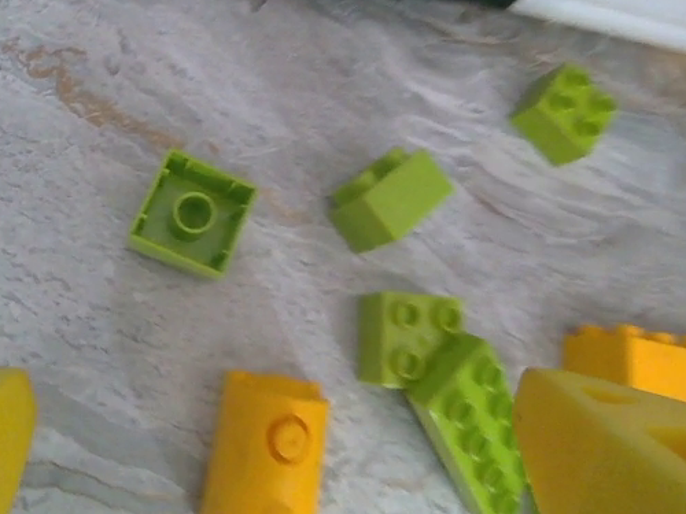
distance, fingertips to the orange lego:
3 inches
